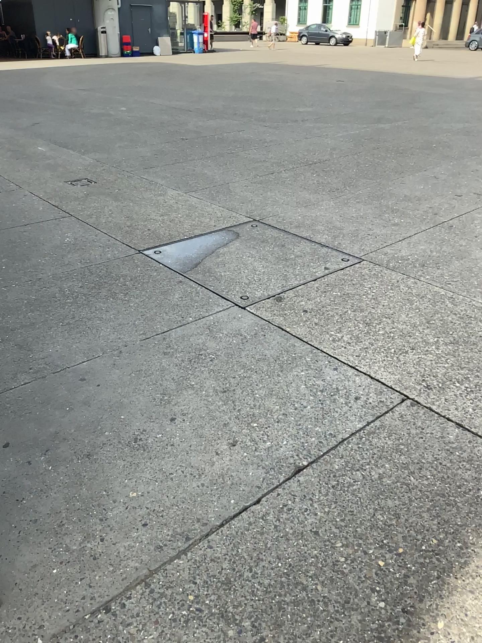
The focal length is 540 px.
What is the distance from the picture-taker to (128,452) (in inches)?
84.3

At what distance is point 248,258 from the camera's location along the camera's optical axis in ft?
13.0

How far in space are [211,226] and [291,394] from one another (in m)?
2.38

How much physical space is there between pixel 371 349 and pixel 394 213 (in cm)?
239

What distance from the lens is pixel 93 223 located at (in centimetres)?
456

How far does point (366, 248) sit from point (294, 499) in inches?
105

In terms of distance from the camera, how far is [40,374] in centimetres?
261

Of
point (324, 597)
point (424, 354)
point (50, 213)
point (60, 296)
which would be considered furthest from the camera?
point (50, 213)

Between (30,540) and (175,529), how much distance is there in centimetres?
48

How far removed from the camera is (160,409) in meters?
2.39

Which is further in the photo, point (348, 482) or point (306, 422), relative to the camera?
point (306, 422)

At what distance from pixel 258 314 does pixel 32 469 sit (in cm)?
159

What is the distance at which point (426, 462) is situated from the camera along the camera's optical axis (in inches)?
83.0

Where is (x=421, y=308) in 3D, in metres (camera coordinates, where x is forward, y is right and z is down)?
(3.32, 1.13, -0.03)

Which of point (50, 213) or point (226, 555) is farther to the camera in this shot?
point (50, 213)

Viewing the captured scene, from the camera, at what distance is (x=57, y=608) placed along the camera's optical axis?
156 centimetres

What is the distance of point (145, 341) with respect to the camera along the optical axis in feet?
9.50

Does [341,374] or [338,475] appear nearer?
[338,475]

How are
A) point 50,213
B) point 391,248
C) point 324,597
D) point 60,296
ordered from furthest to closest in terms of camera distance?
1. point 50,213
2. point 391,248
3. point 60,296
4. point 324,597

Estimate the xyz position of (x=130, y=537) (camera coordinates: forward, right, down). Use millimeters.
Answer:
(1776, -363, 739)

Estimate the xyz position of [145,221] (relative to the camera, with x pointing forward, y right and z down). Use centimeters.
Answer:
(462, -81, -81)

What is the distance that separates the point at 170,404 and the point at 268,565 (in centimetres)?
92

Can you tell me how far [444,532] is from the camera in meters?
1.82
